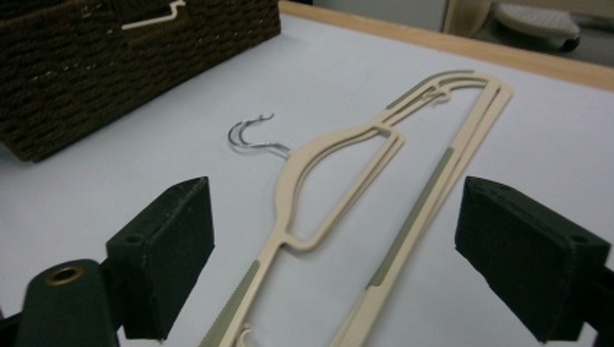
- Which of the basket near [109, 65] or point [301, 305] is the shorter distance from the camera? Reply in plain English.
- Point [301, 305], I think.
- How much distance separates the camera from point [310, 227]? Reply in plain English.
- About 0.242 m.
- I want to know how far point [565, 268] is from the camera. Reply in plain English.
- 0.064 m, roughly.
- distance from camera to point [170, 234]? Reply in plain English.
- About 0.072 m.
- Estimate how far from the lens point [438, 250] is. Reply in plain English.
- Estimated at 0.217 m.
- Point [365, 324] further away than point [129, 45]? Reply YES or NO.
- NO.
- I want to know how far point [301, 305] is from point [129, 45]. Reply in plain English.
- It's about 0.328 m.
